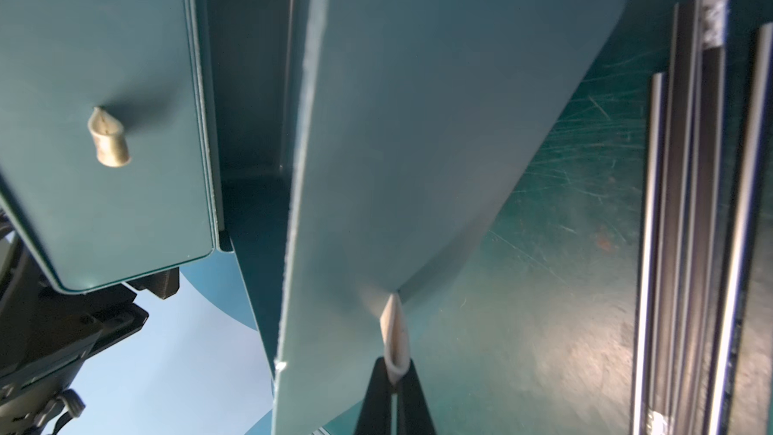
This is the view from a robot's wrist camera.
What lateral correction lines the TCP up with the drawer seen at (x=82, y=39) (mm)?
About 115 millimeters to the left.
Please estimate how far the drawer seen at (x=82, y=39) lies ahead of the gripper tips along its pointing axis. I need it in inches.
Around 2.3 inches forward.
